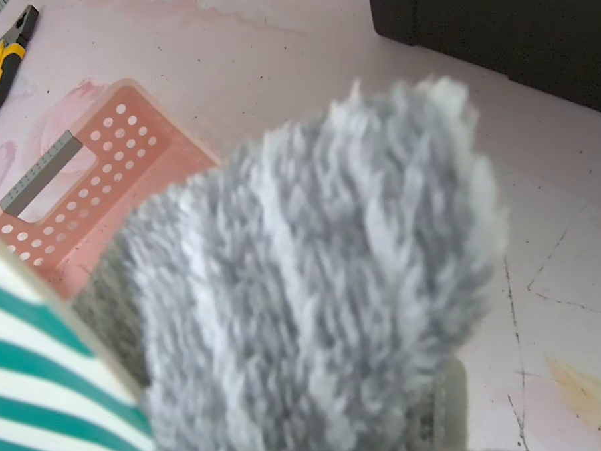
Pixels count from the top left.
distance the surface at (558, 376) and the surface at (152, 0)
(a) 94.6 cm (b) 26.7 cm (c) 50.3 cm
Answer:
(c)
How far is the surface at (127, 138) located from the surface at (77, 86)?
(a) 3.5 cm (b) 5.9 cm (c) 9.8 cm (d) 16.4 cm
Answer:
(d)
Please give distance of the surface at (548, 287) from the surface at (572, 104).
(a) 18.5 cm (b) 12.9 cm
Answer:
(b)
